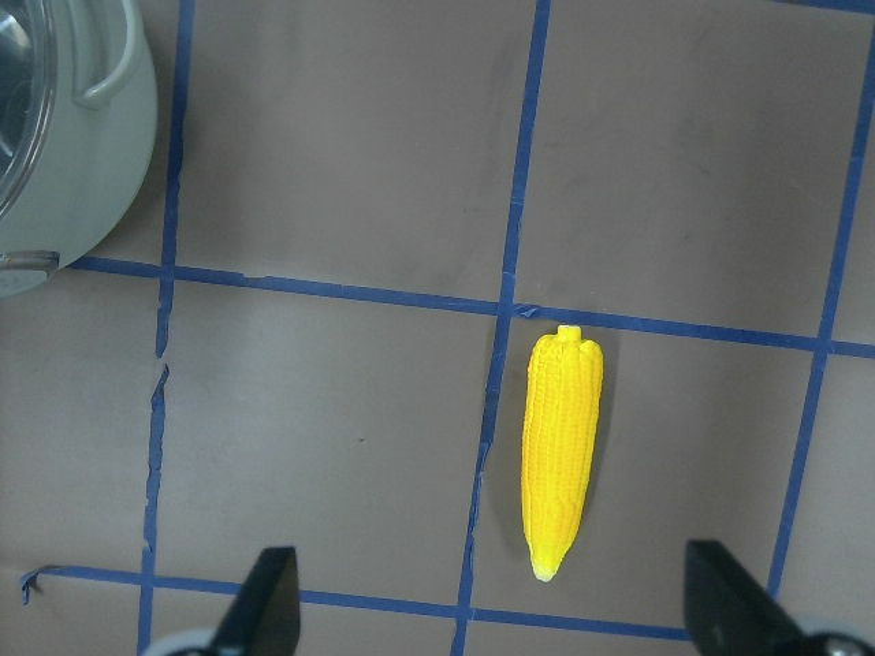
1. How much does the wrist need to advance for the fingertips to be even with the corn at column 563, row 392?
10.2in
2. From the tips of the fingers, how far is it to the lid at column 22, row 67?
16.6in
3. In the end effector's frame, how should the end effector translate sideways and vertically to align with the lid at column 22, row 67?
10.8in to the left, 7.7in up
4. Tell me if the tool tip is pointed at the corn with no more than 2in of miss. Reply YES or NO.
NO
